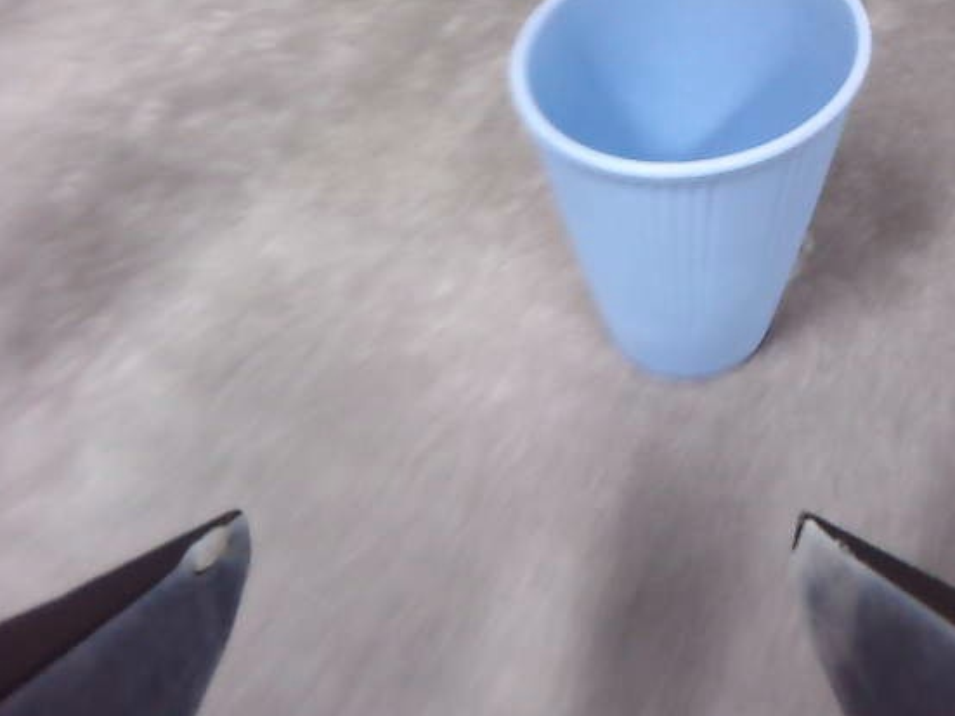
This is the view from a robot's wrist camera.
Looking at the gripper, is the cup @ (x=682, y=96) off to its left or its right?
Right
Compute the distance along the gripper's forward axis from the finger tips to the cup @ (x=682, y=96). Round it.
~0.12 m
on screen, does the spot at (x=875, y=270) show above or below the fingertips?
Above
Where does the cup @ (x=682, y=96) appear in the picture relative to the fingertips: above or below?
Above
